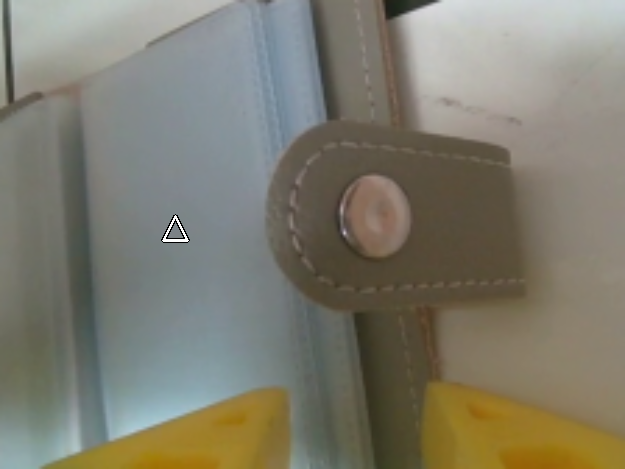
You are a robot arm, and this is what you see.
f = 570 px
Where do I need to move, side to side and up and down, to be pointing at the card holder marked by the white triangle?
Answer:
Left by 4cm, then up by 2cm.
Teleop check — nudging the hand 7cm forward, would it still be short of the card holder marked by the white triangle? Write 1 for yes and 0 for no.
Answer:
0
